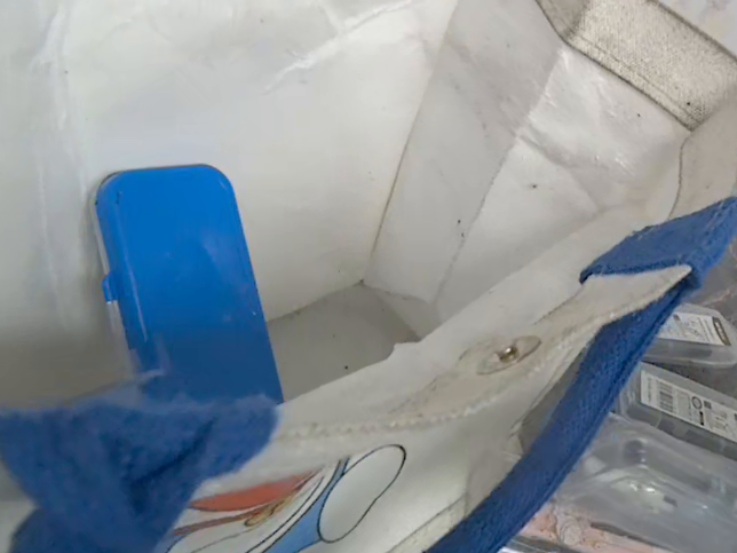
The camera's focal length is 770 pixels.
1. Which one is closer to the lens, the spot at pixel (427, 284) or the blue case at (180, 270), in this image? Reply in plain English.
Of the spot at pixel (427, 284) and the blue case at (180, 270), the lower depth value goes to the blue case at (180, 270).
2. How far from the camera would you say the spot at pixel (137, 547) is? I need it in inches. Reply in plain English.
From the look of it, the spot at pixel (137, 547) is 3.8 inches from the camera.
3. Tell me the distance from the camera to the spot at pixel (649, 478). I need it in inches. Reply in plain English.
The distance from the camera to the spot at pixel (649, 478) is 15.1 inches.
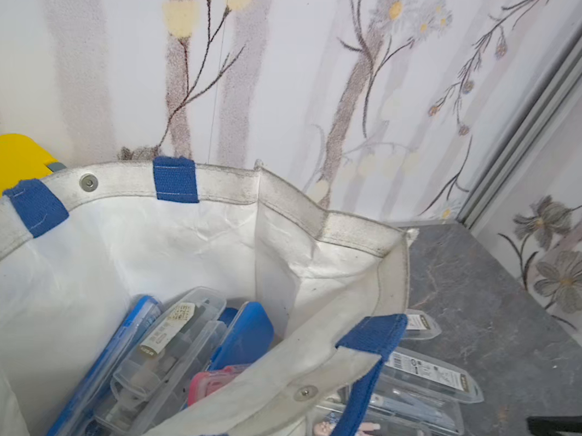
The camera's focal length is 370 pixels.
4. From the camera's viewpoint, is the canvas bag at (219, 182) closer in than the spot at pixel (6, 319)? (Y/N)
N
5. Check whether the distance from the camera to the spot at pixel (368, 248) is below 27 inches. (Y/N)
Y
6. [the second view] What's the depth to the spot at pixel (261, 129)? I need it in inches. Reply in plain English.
Looking through the camera, the spot at pixel (261, 129) is about 21.1 inches away.
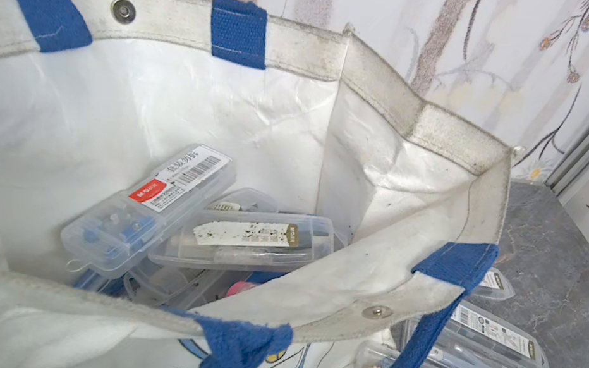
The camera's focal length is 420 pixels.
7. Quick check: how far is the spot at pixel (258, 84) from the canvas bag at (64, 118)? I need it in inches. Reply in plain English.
distance from the spot at pixel (258, 84) to the canvas bag at (64, 118) is roughly 4.8 inches
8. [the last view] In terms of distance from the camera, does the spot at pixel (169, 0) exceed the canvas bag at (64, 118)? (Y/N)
Y
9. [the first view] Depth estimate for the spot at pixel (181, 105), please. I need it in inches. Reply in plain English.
The spot at pixel (181, 105) is at a depth of 12.2 inches.
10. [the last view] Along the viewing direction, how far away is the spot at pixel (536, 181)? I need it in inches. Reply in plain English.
From the lens, the spot at pixel (536, 181) is about 29.8 inches away.
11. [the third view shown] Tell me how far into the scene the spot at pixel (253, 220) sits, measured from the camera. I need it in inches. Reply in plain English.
The distance from the camera to the spot at pixel (253, 220) is 12.3 inches.
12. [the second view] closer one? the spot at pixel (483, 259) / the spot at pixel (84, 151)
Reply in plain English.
Comparing the spot at pixel (483, 259) and the spot at pixel (84, 151), the smaller distance from the camera belongs to the spot at pixel (84, 151).
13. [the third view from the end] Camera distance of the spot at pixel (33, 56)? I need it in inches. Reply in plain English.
The camera sees the spot at pixel (33, 56) at a depth of 10.6 inches.
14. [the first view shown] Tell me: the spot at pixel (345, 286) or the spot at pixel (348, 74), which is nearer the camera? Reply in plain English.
The spot at pixel (345, 286) and the spot at pixel (348, 74) differ in depth, and the closer of them is the spot at pixel (348, 74).
